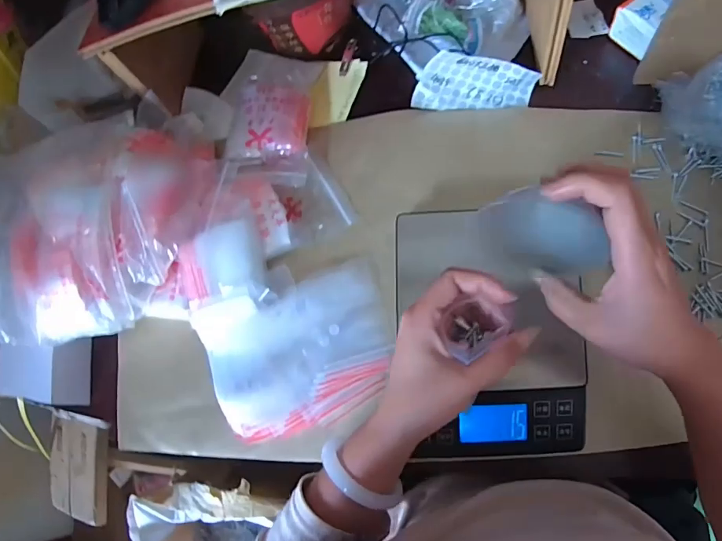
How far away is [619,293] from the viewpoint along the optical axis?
234 millimetres

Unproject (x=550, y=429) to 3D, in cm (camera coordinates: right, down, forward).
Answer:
(16.2, 13.7, 38.0)

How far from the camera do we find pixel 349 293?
1.537 feet

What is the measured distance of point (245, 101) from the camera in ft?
1.662

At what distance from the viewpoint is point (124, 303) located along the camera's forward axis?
43.8 centimetres

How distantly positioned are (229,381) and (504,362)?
279 mm

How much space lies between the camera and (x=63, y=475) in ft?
2.066

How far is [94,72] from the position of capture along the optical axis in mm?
512

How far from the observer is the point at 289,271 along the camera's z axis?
468 millimetres

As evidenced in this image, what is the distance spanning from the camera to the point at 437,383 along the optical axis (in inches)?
11.33

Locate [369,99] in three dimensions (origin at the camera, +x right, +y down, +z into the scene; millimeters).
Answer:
(4, -195, 527)

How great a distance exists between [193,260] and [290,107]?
19.0 centimetres

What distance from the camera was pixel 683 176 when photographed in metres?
0.420

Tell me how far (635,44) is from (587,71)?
0.070 metres

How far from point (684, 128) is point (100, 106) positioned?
0.712 meters

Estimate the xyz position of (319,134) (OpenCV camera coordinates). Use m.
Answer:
(-0.050, -0.151, 0.527)
